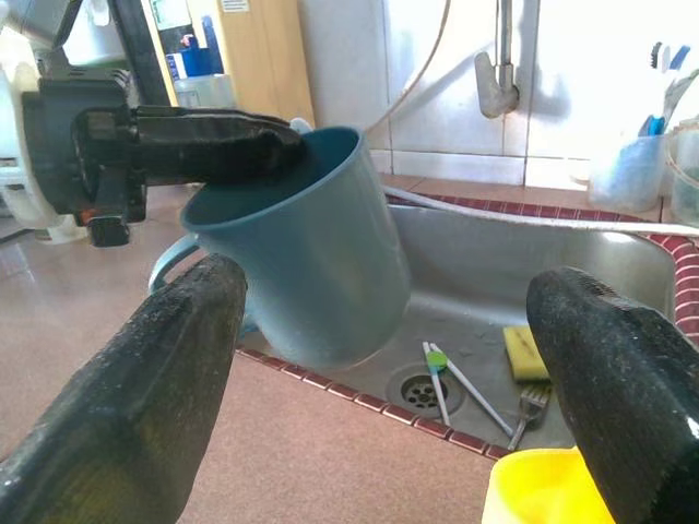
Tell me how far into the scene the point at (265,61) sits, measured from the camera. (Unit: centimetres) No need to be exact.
~56 cm

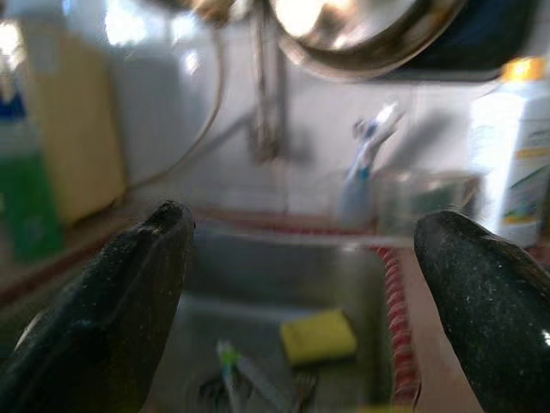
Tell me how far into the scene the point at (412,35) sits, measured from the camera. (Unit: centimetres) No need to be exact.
~42 cm

